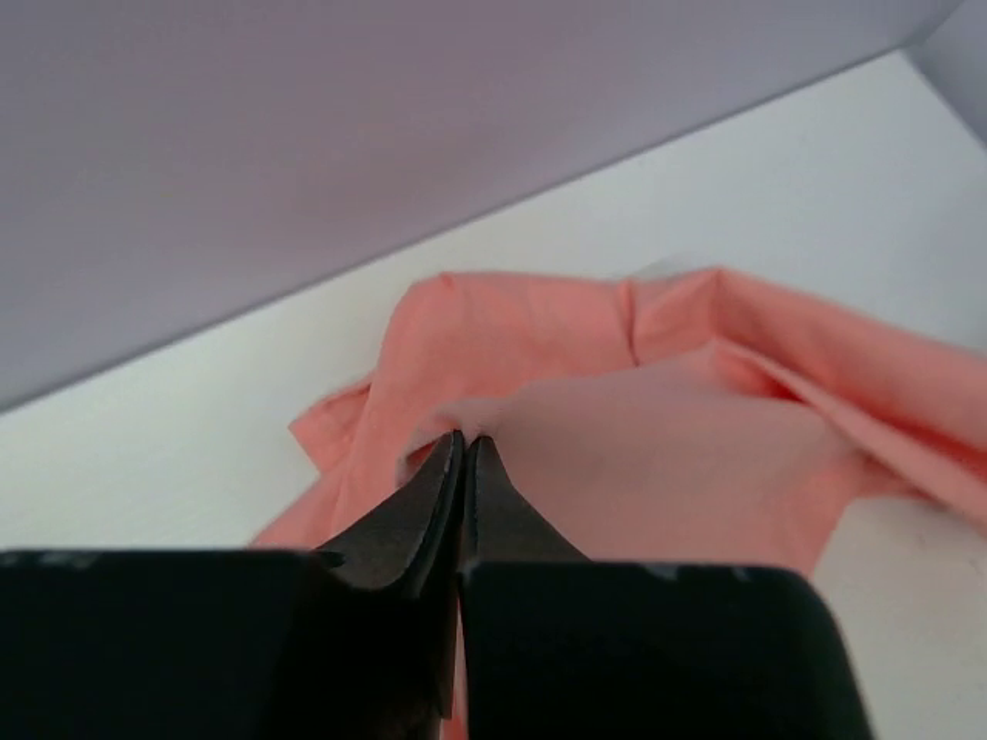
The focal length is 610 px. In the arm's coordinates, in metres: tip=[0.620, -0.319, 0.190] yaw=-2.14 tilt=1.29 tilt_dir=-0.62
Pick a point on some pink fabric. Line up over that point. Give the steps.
Pink fabric: pixel (704, 415)
Spot straight below the gripper: (417, 537)
Error right in the image ≈ 0.142 m
Error up in the image ≈ 0.062 m
Image right, in the arm's axes = (cos(yaw), sin(yaw)) = (cos(-2.14), sin(-2.14)) = (-0.539, -0.842)
Image up, in the arm's axes = (-sin(yaw), cos(yaw)) = (0.842, -0.539)
Move = error right · image right + error up · image up = 0.142 · (-0.539, -0.842) + 0.062 · (0.842, -0.539) = (-0.024, -0.153) m
New position = tip + move = (0.620, -0.319) + (-0.024, -0.153) = (0.596, -0.472) m
Distance to move = √((-0.024)² + (-0.153)²) = 0.155 m
Lined up before the move (within 0.02 m)? 0.155 ≥ 0.02, so no
